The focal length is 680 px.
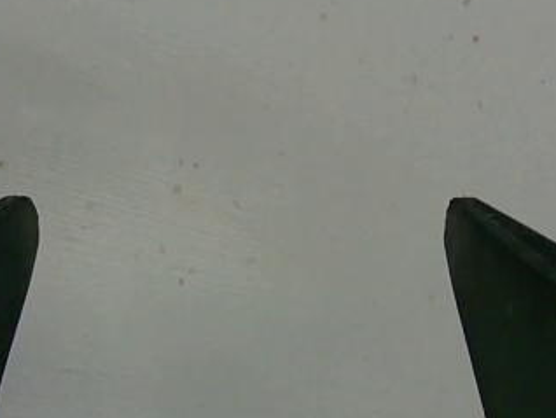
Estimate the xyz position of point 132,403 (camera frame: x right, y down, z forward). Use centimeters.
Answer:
(-6.7, 8.8, 32.3)

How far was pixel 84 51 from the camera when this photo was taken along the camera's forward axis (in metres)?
0.327

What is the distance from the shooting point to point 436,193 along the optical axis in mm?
433

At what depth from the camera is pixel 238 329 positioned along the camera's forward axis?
13.91 inches

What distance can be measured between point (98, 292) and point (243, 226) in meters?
0.083

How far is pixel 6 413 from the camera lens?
0.972 ft

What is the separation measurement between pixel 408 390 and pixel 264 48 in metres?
0.212

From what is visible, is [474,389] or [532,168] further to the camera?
[532,168]

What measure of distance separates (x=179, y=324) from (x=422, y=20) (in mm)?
255

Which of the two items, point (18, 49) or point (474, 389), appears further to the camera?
point (474, 389)

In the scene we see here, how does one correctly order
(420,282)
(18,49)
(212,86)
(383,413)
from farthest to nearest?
(420,282) > (383,413) > (212,86) > (18,49)

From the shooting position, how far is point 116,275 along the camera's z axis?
325 mm

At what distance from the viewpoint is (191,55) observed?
35.6 centimetres

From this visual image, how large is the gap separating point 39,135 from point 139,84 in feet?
0.185

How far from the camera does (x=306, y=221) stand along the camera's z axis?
1.252ft

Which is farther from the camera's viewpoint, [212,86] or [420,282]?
[420,282]

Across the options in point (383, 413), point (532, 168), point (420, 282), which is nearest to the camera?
point (383, 413)

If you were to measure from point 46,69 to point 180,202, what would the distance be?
9.2 cm

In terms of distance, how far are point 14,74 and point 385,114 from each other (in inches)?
8.61

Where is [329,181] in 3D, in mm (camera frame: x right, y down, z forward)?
(29, -17, 392)

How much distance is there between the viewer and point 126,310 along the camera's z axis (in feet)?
1.068

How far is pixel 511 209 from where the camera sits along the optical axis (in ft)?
1.532

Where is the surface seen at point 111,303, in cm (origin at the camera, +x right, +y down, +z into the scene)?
(-7.8, 4.3, 32.2)
